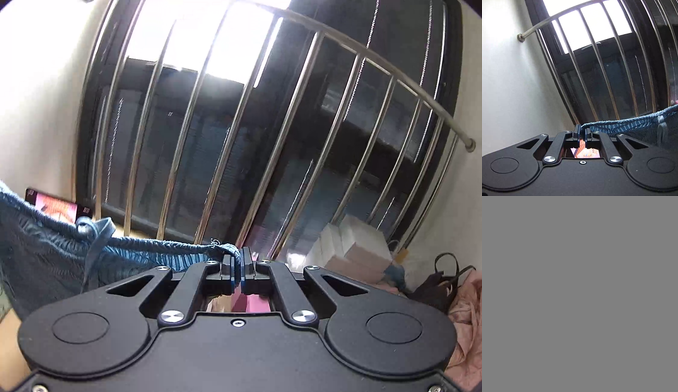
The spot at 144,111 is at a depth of twenty-two inches.
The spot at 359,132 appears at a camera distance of twenty-three inches.
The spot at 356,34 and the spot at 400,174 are nineteen inches apart.
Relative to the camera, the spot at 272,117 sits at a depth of twenty-three inches.
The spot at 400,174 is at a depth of twenty-four inches.
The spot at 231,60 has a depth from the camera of twenty-one inches.
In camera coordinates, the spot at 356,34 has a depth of twenty inches.
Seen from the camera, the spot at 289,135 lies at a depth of twenty-three inches.
